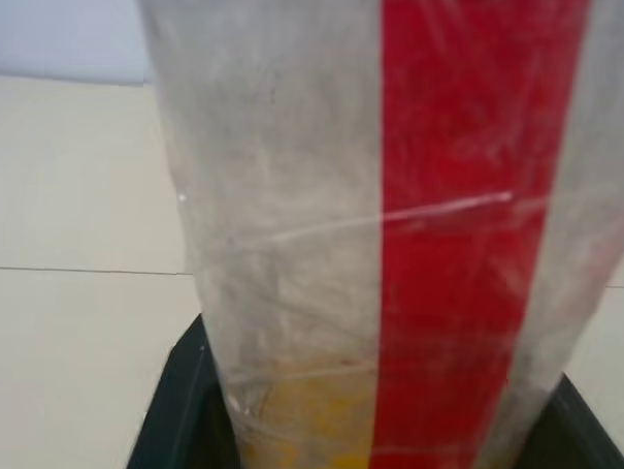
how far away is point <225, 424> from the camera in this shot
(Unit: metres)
The camera sees point <225, 424> at a depth of 0.07 metres.
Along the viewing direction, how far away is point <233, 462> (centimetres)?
Point <233, 462> lies at roughly 7 centimetres from the camera.
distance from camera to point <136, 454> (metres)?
Measured from the camera, point <136, 454> is 0.05 metres away.
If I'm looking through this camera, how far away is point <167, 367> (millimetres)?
The distance between the lens and point <167, 367> is 66 millimetres.
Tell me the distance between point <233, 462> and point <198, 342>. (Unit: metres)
Going straight from point <233, 462> to point <198, 342> covers 0.02 metres.
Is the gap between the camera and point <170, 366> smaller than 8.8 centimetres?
Yes
